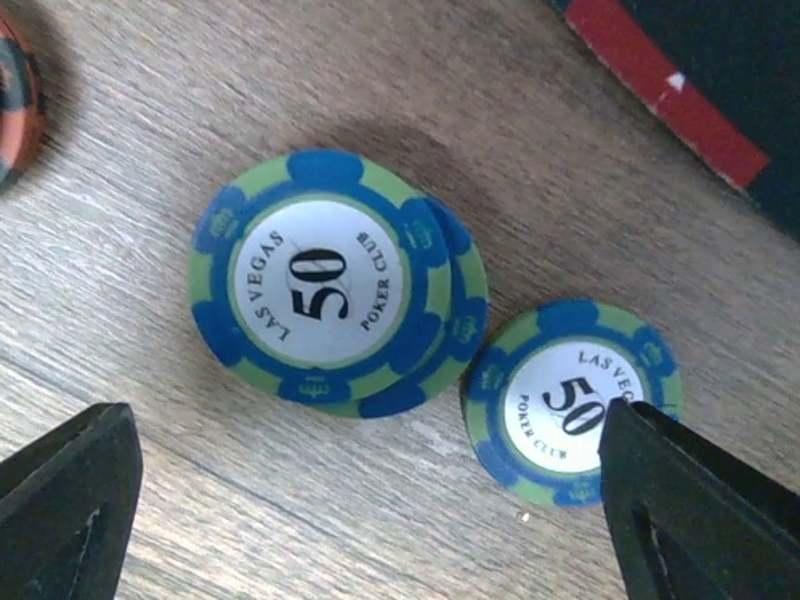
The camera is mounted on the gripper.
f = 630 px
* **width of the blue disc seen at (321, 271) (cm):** 4
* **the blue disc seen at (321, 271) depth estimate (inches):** 4
